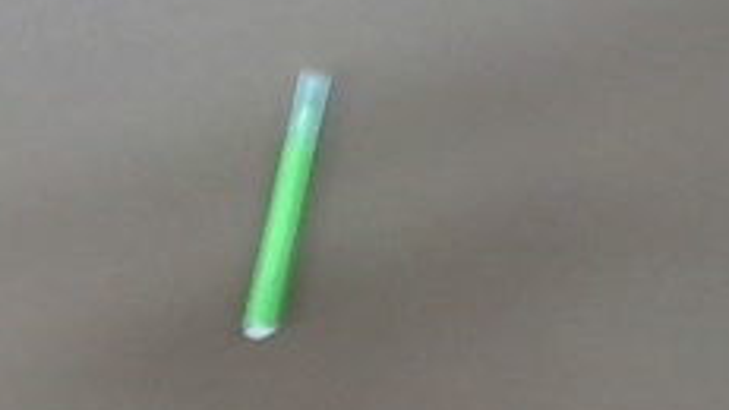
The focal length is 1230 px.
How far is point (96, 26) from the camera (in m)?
0.577
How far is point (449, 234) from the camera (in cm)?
60.1
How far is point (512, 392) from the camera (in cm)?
62.1
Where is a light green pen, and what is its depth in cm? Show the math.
Position in the image: (314, 89)
Edge pixels: (258, 337), (317, 72)
Span in the image = sqrt((317 - 258)^2 + (337 - 72)^2) = 271 px
Physical span: about 13.4 cm
Depth = focal length * physical span / span in the image = 1230 * 13.4 / 271 = 60.8 cm
